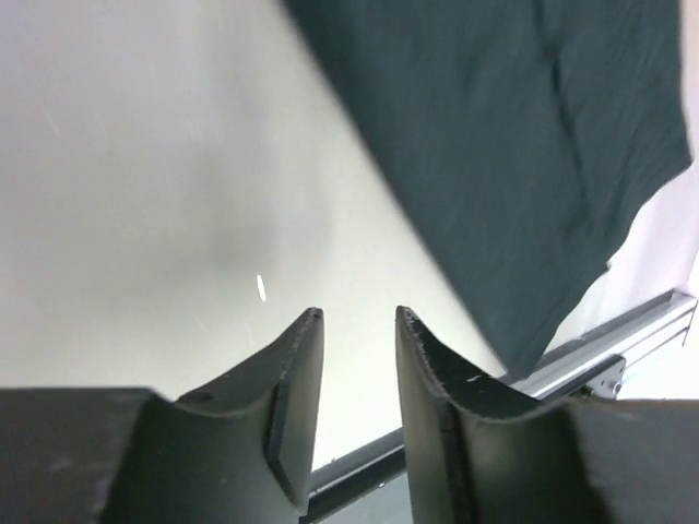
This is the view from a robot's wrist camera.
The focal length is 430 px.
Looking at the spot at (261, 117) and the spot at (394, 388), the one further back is the spot at (394, 388).
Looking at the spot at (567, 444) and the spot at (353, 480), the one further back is the spot at (353, 480).
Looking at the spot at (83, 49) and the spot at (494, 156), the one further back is the spot at (494, 156).
